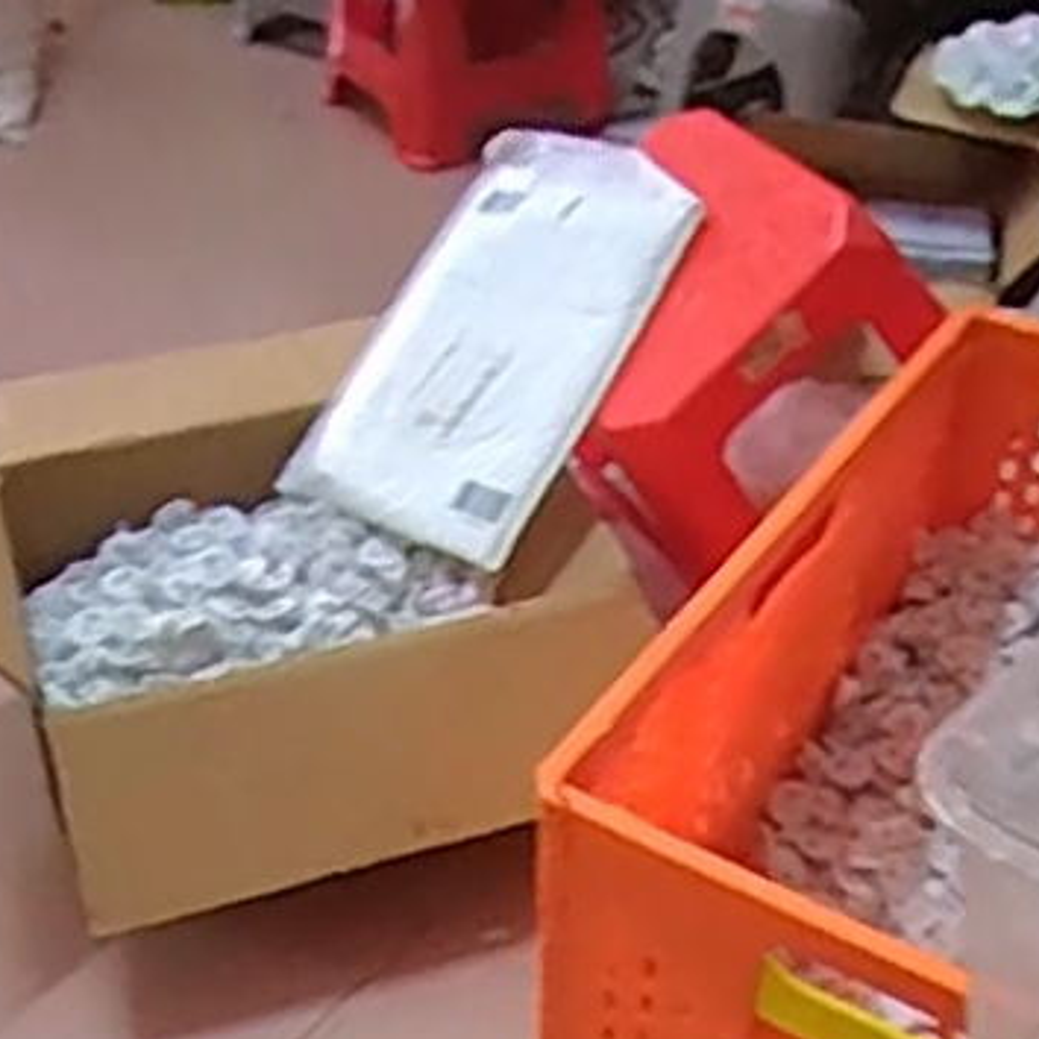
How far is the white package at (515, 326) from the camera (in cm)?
130.8
